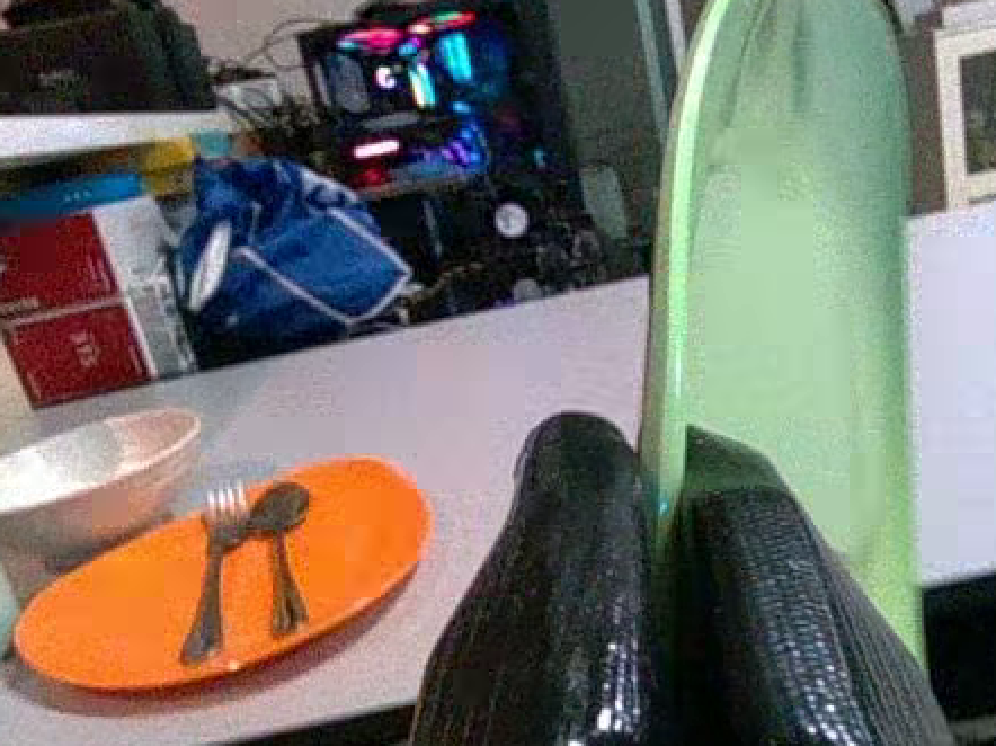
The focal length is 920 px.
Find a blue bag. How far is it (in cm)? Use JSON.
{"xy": [280, 258], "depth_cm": 110.3}
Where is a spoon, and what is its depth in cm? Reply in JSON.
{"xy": [282, 508], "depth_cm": 56.2}
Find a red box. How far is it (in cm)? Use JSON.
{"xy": [64, 325], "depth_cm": 103.5}
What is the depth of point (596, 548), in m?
0.070
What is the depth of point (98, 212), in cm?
101.3
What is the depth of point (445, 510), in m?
0.539
